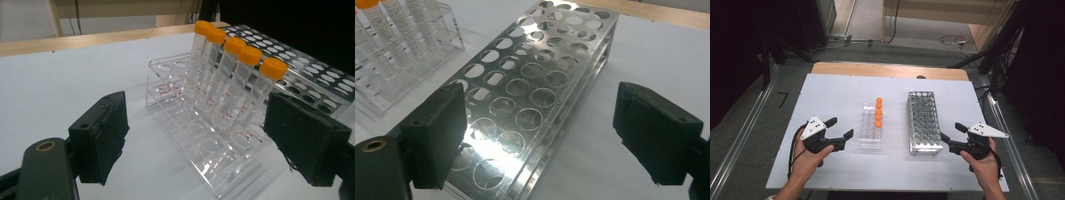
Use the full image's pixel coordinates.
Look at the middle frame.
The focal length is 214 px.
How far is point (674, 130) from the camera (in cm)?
6.3
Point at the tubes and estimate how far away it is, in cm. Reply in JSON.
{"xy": [381, 29], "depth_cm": 23.6}
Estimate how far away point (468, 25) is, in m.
0.392
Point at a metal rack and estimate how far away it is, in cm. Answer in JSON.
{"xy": [533, 85], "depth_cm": 17.6}
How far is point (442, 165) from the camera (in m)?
0.077
